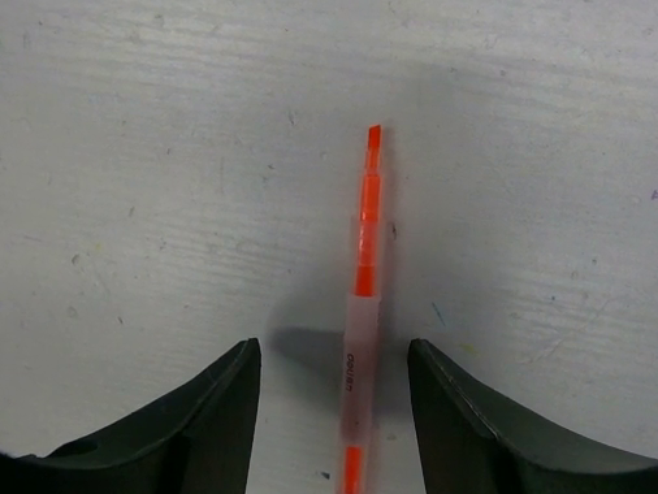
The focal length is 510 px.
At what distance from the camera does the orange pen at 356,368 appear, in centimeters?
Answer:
15.1 cm.
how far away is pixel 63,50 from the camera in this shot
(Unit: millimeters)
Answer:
148 mm.
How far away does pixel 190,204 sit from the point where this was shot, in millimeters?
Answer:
152 mm.
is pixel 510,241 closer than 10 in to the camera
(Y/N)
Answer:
Y.
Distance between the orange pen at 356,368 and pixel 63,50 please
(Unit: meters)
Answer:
0.126 m.
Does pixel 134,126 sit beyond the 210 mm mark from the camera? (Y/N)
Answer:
N.
